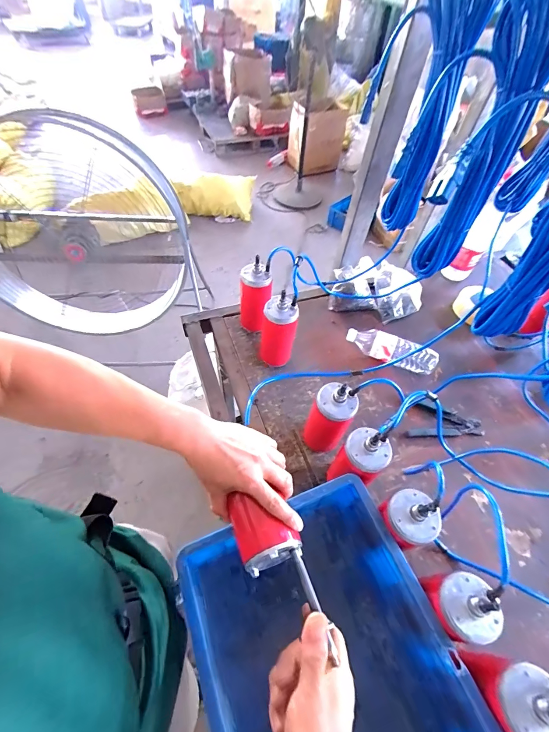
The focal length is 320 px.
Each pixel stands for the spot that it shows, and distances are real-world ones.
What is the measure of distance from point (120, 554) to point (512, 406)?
86.7 cm

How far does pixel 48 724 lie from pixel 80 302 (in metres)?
1.859

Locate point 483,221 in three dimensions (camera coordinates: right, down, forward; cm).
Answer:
(57.5, -39.7, 89.4)

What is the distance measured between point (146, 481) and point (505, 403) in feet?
4.285

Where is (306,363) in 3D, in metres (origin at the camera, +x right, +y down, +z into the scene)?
(0.080, -0.007, 0.824)

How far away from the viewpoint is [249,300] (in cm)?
85.1

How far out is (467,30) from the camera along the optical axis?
0.425m

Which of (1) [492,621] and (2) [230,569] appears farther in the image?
(2) [230,569]

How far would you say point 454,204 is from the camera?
48.5cm

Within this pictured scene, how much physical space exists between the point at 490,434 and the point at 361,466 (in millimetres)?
435

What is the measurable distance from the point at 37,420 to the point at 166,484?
1.120 metres

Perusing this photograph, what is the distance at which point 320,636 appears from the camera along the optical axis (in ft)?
1.020

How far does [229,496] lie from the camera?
1.443 feet

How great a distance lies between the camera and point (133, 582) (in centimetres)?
39.1

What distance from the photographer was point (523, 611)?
552mm

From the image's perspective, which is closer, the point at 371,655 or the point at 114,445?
the point at 371,655

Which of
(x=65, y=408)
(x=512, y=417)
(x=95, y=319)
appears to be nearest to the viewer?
(x=65, y=408)

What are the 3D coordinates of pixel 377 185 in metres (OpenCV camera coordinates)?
(0.232, -0.406, 0.730)

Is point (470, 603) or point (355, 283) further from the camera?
point (355, 283)

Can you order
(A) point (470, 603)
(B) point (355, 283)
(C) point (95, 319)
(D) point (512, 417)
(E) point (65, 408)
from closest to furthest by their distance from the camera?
(E) point (65, 408) < (A) point (470, 603) < (D) point (512, 417) < (B) point (355, 283) < (C) point (95, 319)

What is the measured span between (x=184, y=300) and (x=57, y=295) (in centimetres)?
62.0

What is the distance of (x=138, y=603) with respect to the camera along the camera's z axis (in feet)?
1.247

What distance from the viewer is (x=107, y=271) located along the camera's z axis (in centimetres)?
141.2
